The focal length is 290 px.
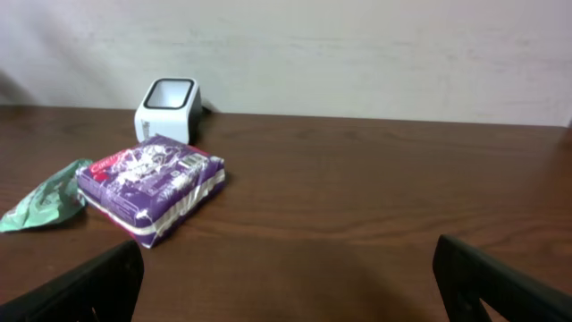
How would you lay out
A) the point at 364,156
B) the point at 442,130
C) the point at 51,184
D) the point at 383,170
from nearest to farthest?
the point at 51,184, the point at 383,170, the point at 364,156, the point at 442,130

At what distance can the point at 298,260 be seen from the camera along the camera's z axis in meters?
0.293

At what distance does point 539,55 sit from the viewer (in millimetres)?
527

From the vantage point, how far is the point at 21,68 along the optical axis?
0.591m

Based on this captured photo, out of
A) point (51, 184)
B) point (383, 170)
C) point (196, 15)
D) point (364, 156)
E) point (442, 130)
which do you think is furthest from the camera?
point (442, 130)

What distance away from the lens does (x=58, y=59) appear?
22.70 inches

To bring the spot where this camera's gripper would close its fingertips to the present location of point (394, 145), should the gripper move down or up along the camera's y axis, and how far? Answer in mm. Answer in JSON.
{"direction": "up", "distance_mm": 60}

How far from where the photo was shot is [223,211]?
1.164 ft

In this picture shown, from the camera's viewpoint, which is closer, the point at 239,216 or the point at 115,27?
the point at 239,216

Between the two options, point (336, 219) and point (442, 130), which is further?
point (442, 130)

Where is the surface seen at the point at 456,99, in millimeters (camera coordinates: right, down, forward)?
(346, -120, 576)

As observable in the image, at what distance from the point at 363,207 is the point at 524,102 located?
46.6cm

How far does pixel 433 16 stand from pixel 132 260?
58.8 centimetres

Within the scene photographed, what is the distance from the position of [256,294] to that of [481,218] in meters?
0.285

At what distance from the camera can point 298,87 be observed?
580mm

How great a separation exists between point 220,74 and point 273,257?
0.402 meters

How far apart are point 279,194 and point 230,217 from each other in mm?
73

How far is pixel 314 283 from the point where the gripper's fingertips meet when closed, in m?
0.196

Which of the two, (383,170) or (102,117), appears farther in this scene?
(102,117)

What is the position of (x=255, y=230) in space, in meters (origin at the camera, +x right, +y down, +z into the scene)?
(-0.032, 0.080, 0.329)

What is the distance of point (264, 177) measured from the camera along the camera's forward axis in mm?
416

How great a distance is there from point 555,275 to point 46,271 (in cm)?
49.5

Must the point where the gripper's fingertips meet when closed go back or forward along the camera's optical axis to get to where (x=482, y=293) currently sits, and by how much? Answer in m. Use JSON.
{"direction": "back", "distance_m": 0.021}

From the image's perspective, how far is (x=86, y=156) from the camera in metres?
0.456

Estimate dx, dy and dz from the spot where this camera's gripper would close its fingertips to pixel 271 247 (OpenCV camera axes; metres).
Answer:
(-0.013, 0.058, 0.213)

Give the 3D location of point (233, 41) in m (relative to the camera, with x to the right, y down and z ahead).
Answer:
(-0.093, -0.221, 0.540)

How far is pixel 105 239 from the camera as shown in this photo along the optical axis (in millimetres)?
312
